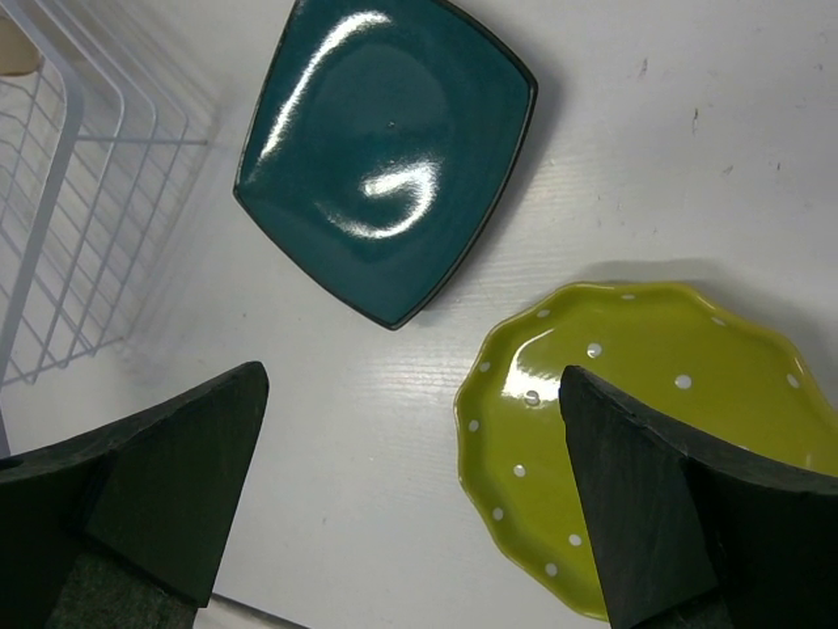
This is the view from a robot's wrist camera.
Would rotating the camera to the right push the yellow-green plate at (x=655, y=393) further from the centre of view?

no

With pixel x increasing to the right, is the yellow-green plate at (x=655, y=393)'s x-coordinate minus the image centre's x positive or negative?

positive

